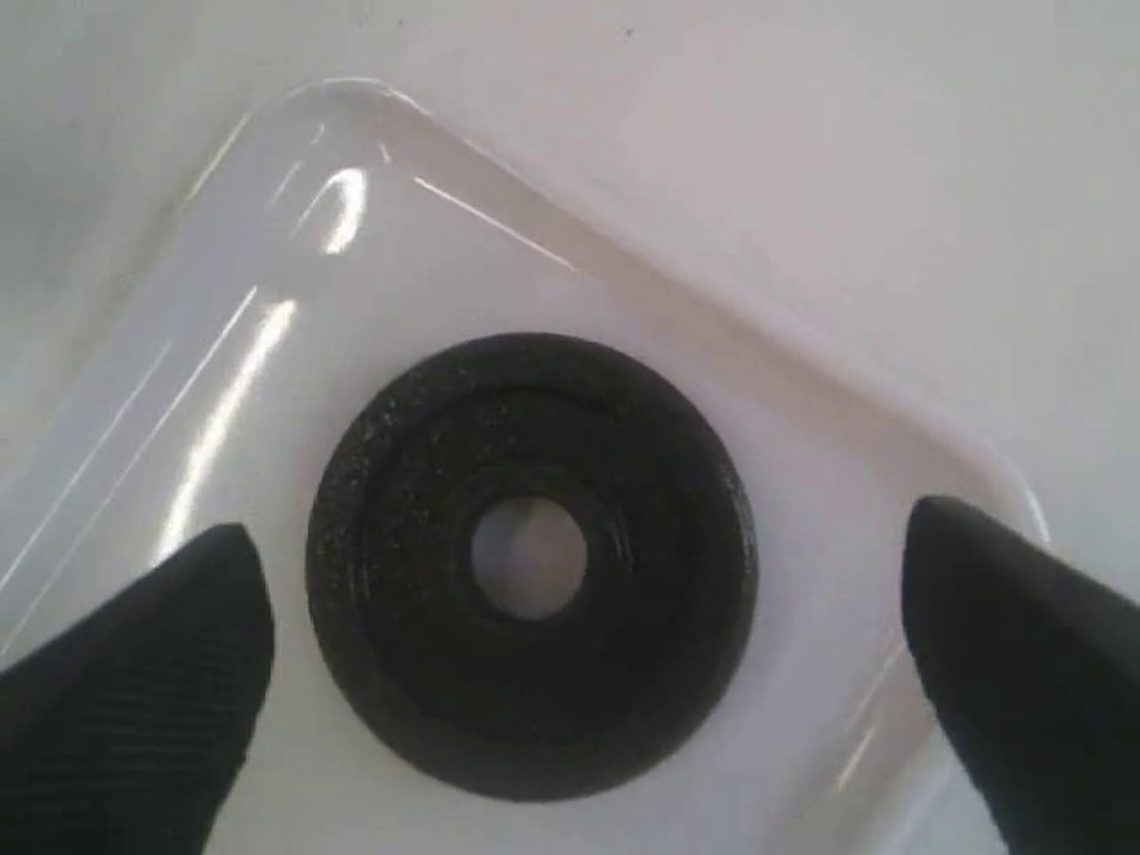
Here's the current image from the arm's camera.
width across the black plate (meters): 0.092
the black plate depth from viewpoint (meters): 0.175
